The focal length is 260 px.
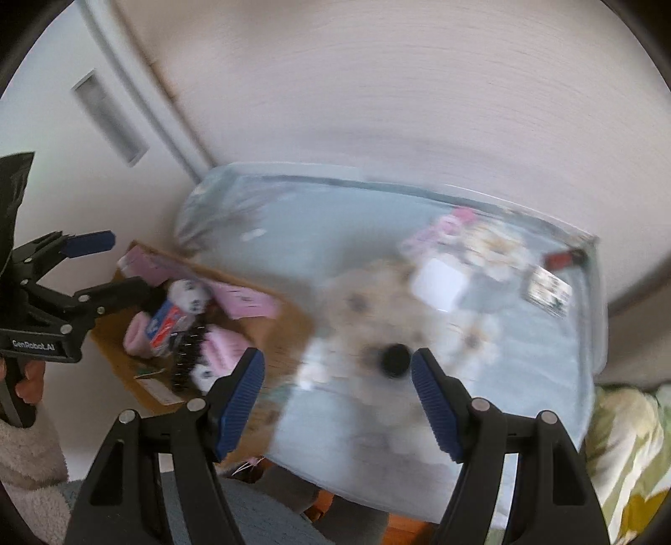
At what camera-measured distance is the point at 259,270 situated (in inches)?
14.46

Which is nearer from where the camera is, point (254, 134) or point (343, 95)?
point (343, 95)

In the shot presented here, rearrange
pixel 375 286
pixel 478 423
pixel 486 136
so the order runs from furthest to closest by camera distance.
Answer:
pixel 375 286, pixel 486 136, pixel 478 423

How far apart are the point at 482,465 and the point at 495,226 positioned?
0.34 meters

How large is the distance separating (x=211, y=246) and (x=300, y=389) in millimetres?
276

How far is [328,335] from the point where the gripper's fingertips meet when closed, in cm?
17.9

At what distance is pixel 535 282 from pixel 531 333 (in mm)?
63

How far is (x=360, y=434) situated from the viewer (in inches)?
9.79

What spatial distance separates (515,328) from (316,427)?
0.26 m

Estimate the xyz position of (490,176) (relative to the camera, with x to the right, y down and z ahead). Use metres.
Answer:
(0.197, -0.133, 0.265)

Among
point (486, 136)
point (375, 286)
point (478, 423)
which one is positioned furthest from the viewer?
point (375, 286)

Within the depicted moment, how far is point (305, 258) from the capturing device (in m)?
0.36

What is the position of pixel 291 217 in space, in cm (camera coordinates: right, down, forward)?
(-6.5, -9.9, 38.9)

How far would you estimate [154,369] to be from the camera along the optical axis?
0.29 metres

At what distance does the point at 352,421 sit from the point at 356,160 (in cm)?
33.1

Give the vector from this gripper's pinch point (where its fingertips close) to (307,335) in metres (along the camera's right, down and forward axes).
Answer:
(-0.031, 0.025, 0.164)

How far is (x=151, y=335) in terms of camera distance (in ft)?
0.93

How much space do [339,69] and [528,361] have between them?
1.270ft

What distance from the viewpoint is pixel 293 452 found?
0.25 m

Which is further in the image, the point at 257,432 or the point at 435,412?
the point at 257,432

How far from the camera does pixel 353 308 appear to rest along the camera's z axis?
12.44 inches

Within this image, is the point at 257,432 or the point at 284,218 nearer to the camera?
the point at 257,432

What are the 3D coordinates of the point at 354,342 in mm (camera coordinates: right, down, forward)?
(24, 71, 296)

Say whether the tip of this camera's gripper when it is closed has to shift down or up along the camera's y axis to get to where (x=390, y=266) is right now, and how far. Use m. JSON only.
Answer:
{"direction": "up", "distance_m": 0.057}

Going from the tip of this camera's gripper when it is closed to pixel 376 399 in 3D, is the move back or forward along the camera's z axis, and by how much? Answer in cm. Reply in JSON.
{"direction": "forward", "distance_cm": 13.5}

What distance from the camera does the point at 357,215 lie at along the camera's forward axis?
36.7cm

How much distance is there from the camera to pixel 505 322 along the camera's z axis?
0.26 metres
